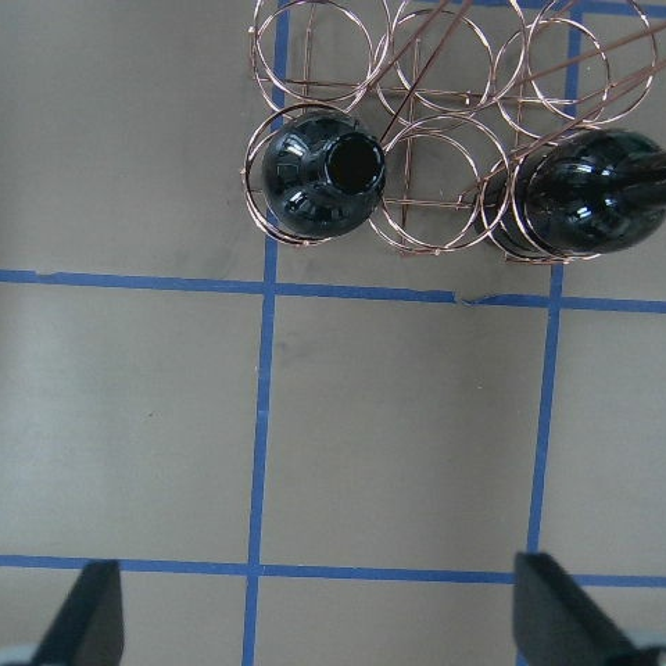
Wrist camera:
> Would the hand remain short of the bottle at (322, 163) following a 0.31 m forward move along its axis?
No
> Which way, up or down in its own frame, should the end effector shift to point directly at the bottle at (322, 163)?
Up
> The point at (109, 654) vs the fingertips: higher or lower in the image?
Lower
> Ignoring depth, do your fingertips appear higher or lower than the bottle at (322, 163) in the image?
Lower
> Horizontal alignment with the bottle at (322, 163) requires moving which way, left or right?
right
